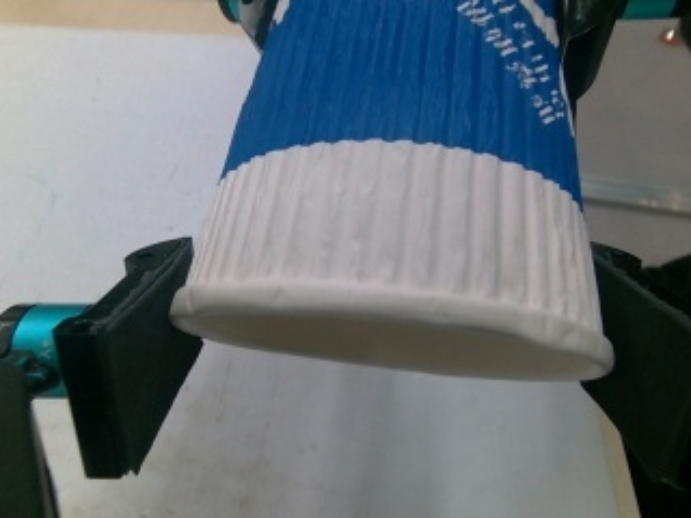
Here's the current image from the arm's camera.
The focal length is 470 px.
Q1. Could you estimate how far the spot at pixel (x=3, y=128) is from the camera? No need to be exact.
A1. 33 cm

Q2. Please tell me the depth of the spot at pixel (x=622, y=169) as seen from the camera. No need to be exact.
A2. 132 cm

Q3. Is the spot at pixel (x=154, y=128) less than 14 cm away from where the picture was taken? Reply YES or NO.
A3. NO

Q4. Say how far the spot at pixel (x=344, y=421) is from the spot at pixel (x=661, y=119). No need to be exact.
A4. 167 cm

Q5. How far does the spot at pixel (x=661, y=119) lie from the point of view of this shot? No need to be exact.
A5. 146 cm

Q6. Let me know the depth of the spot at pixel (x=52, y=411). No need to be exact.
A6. 20 cm

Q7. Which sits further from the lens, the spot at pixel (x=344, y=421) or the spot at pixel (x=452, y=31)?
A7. The spot at pixel (x=344, y=421)

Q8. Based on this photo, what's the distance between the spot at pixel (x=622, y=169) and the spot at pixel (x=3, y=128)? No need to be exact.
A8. 143 cm

